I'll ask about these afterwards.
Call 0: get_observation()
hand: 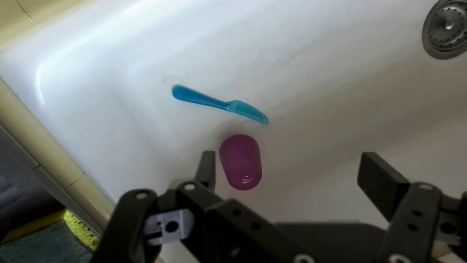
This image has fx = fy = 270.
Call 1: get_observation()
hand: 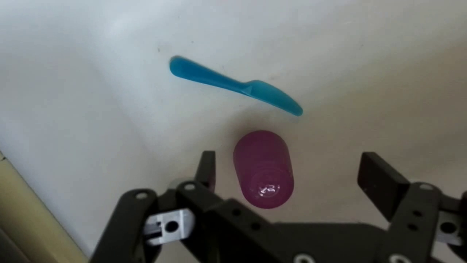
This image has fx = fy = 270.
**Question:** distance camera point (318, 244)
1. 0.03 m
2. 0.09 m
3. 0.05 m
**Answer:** 2.

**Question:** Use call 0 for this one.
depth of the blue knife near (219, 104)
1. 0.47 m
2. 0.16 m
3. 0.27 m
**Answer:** 1.

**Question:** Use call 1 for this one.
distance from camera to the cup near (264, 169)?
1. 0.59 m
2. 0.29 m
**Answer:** 2.

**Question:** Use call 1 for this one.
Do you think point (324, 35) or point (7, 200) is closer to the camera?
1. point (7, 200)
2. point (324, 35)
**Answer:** 1.

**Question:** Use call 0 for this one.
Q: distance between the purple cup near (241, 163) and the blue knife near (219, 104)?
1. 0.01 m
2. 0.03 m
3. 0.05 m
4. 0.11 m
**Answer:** 4.

